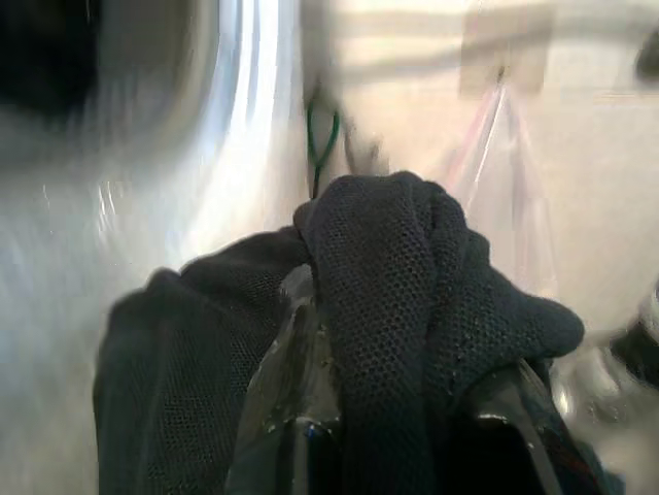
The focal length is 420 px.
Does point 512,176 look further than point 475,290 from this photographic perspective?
Yes

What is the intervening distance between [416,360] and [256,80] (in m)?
0.256

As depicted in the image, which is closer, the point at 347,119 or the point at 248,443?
the point at 248,443

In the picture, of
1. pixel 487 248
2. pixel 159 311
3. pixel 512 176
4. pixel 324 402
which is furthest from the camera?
pixel 512 176

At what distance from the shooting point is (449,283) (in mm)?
68

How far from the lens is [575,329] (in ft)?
0.251

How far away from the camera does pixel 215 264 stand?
0.122 metres

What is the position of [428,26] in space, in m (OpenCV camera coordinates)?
(0.084, -0.194, 0.367)

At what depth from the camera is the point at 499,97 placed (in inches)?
14.87

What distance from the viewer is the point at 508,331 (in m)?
0.064

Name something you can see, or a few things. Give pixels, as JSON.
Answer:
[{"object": "bunched dark mesh garment", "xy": [412, 310]}]

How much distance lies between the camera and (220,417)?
0.091 m

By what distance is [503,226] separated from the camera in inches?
15.73

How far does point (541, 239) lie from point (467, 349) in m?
0.375

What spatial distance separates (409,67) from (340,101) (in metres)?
0.074

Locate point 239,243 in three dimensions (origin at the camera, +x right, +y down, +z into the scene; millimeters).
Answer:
(-31, -1, 136)

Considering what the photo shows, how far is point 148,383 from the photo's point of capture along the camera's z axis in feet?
0.329

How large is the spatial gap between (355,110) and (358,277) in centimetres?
38.0
